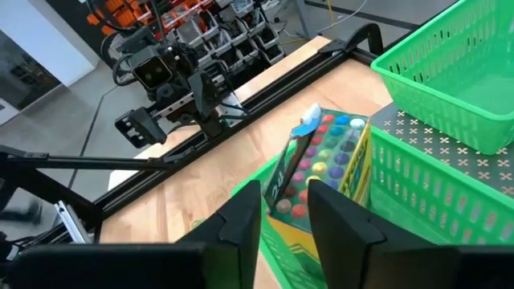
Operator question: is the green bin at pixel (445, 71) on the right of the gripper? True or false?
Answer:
True
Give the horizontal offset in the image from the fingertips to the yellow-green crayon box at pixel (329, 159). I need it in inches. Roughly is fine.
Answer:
Right by 1 in
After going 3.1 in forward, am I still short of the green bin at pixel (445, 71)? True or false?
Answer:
True
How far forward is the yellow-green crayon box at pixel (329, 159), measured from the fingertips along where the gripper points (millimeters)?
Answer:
17 mm
